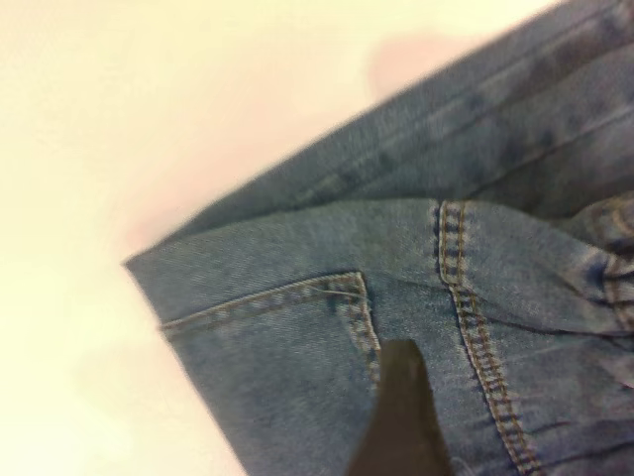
Seen from the camera, the pants seen at (297, 378) lies at a depth of 278 mm.
In camera coordinates, the surface at (206, 122) has a depth of 287 mm.
The range from the camera to the surface at (278, 14) is 281 mm.
